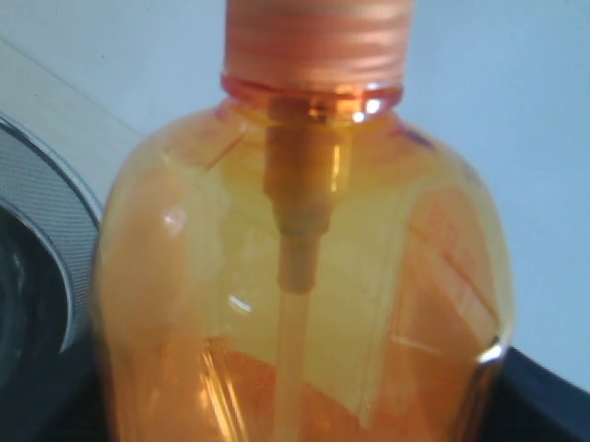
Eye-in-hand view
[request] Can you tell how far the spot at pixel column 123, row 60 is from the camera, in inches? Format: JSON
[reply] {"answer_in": 14.3}
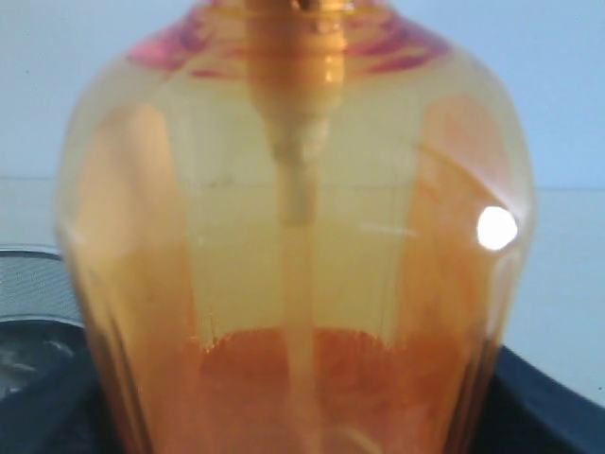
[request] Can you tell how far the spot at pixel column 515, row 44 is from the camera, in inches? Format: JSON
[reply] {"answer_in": 15.2}
